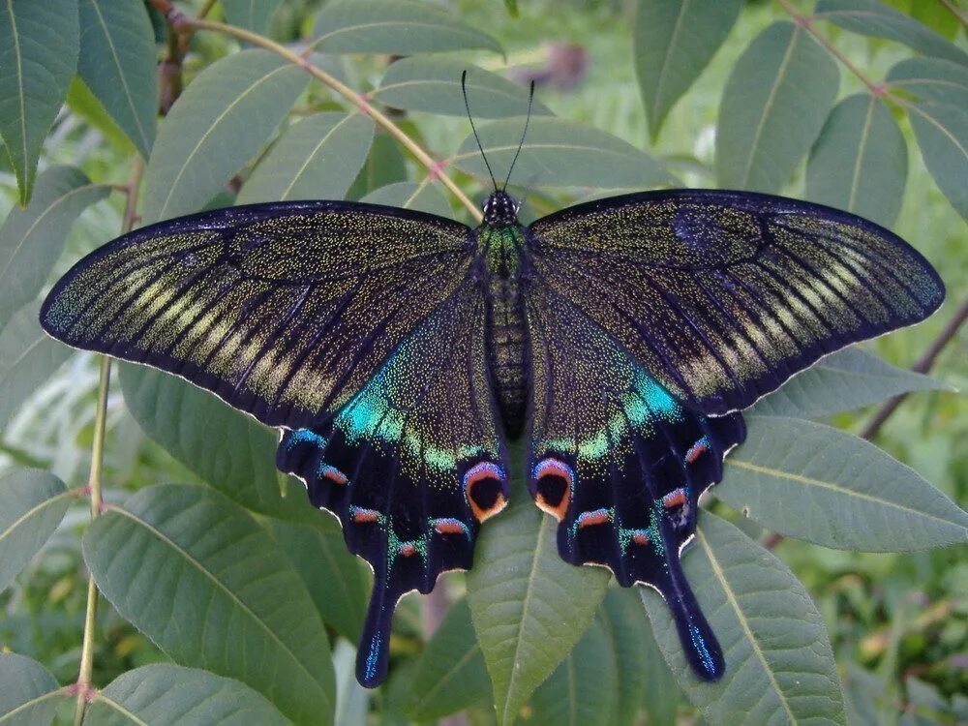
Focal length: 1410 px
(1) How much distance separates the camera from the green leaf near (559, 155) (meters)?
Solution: Estimated at 0.166 meters.
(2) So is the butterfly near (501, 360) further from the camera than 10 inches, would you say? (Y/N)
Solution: N
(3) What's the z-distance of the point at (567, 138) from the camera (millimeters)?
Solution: Roughly 167 millimeters.
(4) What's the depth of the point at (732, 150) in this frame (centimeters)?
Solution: About 17.5 centimeters.
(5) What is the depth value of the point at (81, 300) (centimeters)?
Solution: Somewhere near 15.6 centimeters.
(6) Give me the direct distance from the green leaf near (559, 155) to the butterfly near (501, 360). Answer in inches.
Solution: About 1.0 inches, straight-line.
